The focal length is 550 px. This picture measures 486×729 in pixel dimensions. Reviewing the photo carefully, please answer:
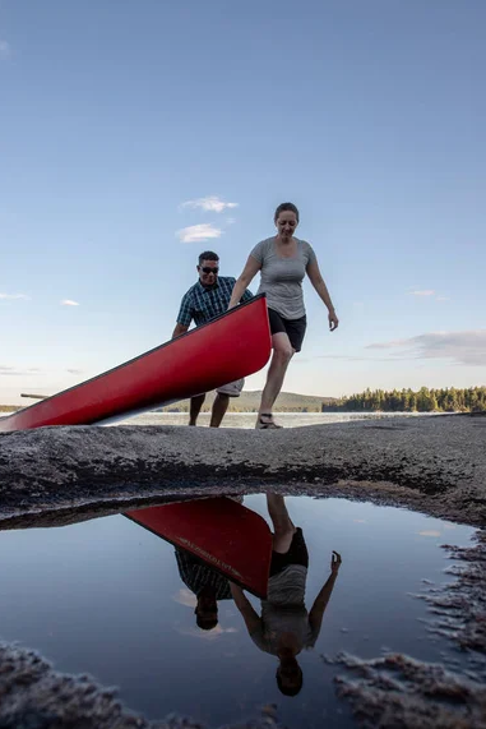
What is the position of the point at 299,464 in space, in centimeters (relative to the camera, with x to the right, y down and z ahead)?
(36, 63, 351)

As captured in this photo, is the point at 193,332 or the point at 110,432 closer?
the point at 110,432

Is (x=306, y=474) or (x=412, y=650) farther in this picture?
(x=306, y=474)

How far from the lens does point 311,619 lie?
49.6 inches

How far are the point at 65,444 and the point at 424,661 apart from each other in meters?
2.74

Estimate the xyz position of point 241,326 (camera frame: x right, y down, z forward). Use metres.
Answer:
(-0.01, -0.34, 4.86)

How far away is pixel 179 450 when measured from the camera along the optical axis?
3717mm

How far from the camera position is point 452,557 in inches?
69.0

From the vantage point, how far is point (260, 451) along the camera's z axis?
146 inches

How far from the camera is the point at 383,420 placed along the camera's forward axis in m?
5.77

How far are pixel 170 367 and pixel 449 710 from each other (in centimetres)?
450

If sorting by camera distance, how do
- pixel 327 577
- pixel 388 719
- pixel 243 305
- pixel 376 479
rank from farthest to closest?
pixel 243 305 → pixel 376 479 → pixel 327 577 → pixel 388 719

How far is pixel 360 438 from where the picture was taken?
396cm

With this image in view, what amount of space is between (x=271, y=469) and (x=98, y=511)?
1.19m

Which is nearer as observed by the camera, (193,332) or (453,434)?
(453,434)

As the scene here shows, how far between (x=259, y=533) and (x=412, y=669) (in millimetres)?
1117

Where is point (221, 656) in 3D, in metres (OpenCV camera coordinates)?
(-0.04, 0.57, 1.08)

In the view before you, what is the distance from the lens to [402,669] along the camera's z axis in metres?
1.01

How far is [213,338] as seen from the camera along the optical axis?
5.03 meters

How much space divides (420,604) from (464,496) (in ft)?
5.06

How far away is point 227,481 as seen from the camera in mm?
3187

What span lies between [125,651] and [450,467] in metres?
2.53

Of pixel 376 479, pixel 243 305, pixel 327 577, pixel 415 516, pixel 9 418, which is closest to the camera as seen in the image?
pixel 327 577
